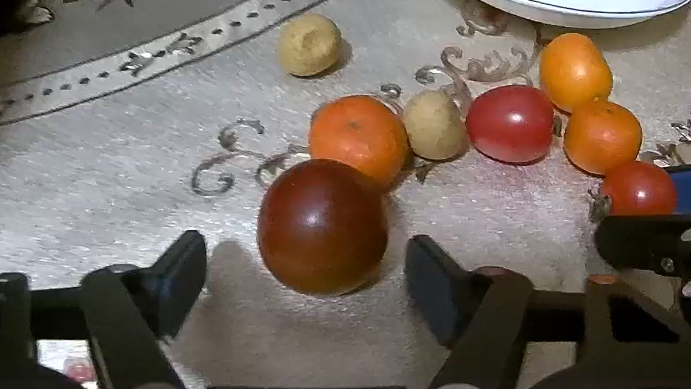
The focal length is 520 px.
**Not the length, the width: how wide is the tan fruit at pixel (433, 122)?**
approx. 2.1 centimetres

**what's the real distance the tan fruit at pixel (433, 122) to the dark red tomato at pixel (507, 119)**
approx. 2.7 centimetres

